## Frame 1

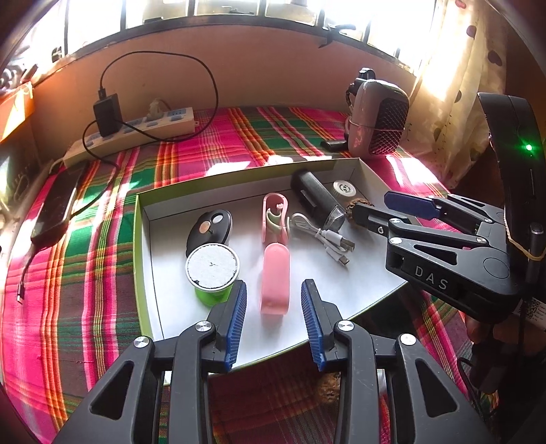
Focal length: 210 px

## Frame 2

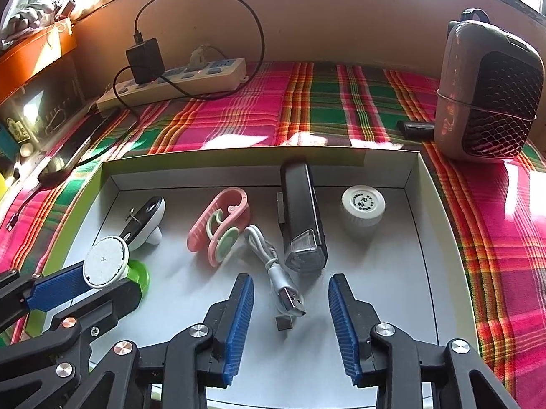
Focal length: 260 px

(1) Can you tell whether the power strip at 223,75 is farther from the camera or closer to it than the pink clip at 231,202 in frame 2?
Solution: Farther
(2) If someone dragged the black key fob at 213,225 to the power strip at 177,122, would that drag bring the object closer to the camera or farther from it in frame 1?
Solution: Farther
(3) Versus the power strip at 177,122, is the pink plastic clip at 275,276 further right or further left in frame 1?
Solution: Right
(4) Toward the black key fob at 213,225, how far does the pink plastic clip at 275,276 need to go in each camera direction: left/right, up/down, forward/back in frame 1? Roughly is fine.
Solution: Left by 5 cm, then up by 3 cm, then forward by 2 cm
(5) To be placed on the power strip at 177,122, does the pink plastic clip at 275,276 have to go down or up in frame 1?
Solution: Up
